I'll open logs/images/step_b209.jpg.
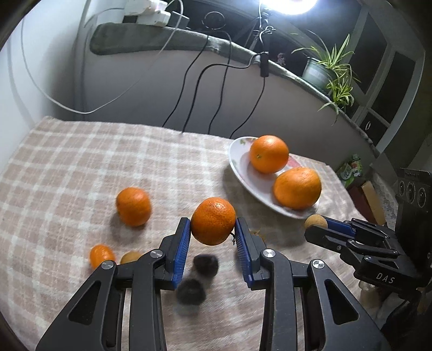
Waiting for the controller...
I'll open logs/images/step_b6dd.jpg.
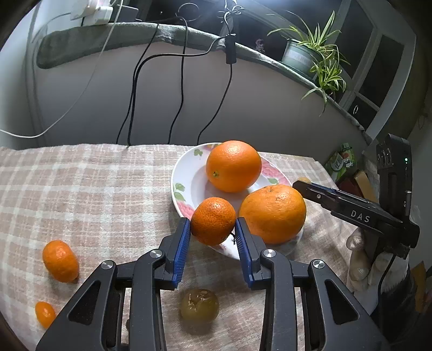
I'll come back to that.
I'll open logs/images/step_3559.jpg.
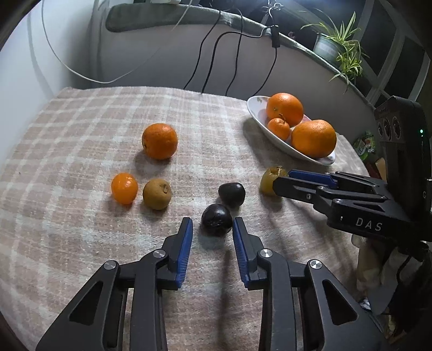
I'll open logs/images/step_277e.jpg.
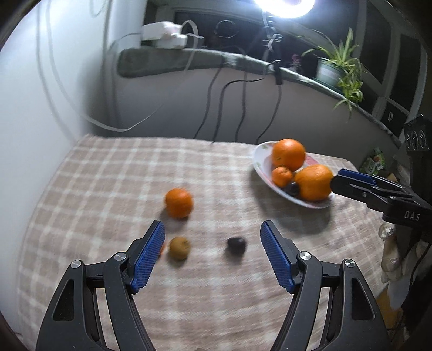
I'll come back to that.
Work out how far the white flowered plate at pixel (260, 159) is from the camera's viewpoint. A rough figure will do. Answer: 30 centimetres
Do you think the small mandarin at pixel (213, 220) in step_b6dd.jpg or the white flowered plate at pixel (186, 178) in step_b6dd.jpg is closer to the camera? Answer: the small mandarin
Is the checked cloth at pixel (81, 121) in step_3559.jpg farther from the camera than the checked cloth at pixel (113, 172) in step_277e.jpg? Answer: no
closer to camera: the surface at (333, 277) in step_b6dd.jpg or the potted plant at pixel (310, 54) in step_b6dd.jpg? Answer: the surface at (333, 277) in step_b6dd.jpg
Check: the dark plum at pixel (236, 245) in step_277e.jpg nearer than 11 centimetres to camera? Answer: no
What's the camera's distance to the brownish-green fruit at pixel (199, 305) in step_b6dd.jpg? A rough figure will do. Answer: 10 centimetres
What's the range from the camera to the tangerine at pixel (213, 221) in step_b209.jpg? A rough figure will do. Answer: 11 centimetres
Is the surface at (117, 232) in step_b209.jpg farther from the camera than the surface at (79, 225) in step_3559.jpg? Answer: yes
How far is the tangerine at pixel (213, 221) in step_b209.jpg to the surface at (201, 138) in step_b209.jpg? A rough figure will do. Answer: 23 centimetres
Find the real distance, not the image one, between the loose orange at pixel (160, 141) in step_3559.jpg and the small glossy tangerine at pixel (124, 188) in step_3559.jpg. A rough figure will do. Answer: 6 centimetres
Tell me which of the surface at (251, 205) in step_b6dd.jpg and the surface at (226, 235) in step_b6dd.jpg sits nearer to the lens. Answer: the surface at (226, 235) in step_b6dd.jpg
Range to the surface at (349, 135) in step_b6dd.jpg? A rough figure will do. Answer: 61 centimetres
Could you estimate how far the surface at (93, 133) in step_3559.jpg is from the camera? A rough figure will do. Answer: 16 centimetres
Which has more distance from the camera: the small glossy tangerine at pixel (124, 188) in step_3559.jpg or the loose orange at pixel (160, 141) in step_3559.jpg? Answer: the loose orange
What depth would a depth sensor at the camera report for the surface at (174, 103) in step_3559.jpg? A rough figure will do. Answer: 25 centimetres
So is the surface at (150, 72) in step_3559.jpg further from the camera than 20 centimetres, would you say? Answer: yes
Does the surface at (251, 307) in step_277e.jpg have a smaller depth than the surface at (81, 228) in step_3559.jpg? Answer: no
